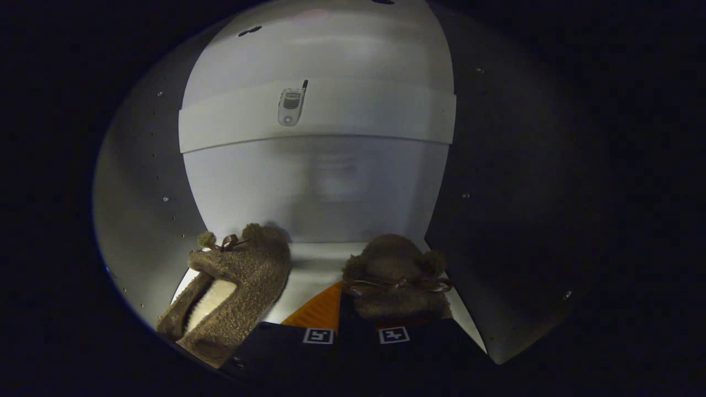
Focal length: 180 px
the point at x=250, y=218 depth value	25.3 cm
